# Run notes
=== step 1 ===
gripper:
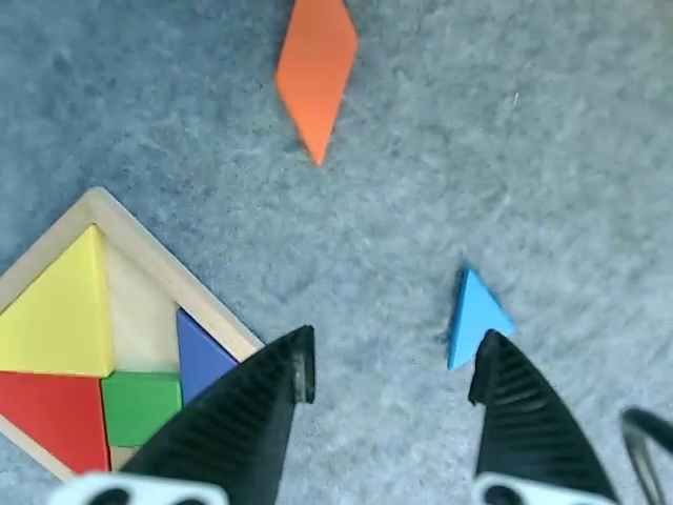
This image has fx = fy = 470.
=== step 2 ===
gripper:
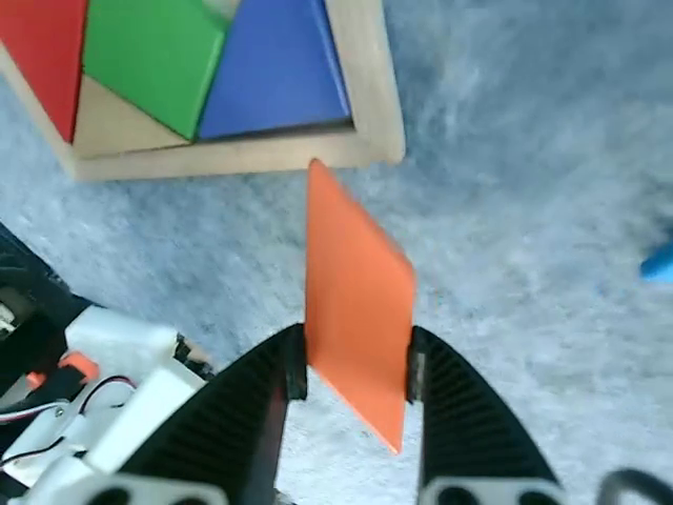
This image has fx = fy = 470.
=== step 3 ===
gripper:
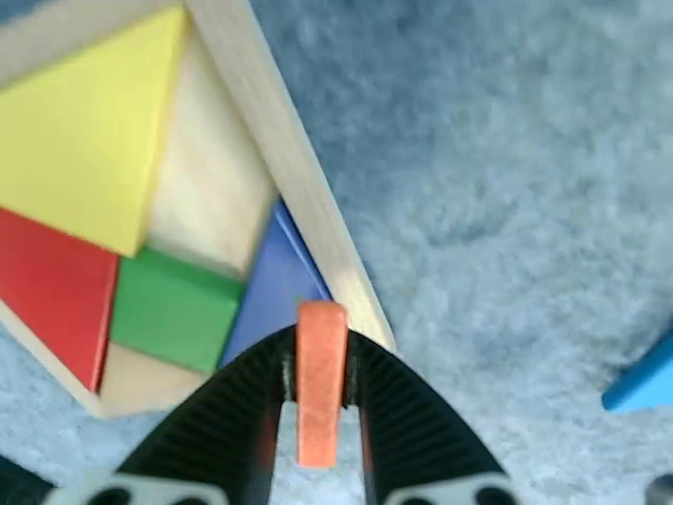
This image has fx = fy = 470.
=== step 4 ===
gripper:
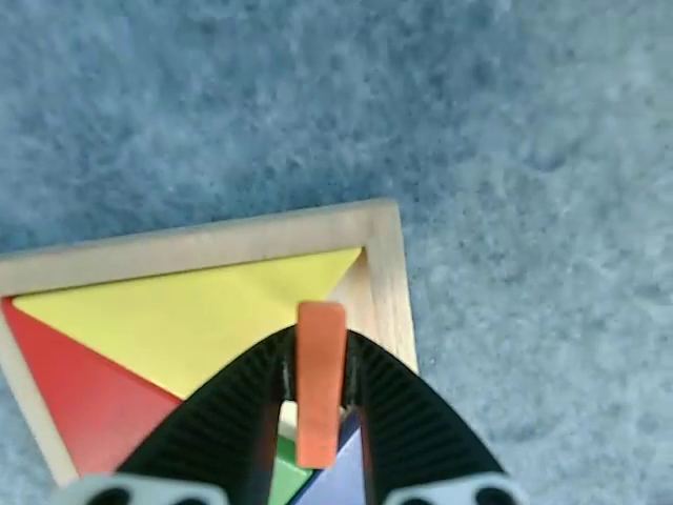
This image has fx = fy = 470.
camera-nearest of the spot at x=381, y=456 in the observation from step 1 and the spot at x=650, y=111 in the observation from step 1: the spot at x=650, y=111 in the observation from step 1
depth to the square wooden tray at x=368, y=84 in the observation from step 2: 11 cm
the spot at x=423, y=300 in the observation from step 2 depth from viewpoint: 16 cm
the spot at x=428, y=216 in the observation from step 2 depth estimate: 14 cm
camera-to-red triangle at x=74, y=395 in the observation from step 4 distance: 14 cm
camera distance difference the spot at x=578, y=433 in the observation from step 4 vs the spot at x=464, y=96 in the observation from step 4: 4 cm
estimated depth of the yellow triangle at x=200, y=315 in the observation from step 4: 13 cm
